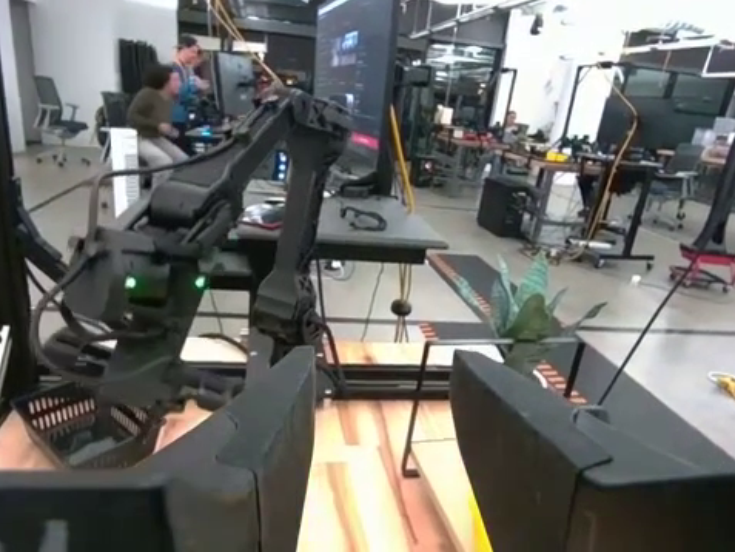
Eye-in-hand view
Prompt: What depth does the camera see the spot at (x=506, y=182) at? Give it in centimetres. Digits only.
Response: 444

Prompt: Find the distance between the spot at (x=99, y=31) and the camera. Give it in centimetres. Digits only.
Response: 471

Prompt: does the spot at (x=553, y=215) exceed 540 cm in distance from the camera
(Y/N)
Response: N

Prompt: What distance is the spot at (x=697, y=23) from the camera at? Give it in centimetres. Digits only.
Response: 455

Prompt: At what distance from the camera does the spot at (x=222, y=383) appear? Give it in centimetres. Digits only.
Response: 50

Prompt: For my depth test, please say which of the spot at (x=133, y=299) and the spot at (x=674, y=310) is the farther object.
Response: spot at (x=674, y=310)

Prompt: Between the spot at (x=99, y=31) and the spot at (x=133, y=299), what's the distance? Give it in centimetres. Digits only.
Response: 549

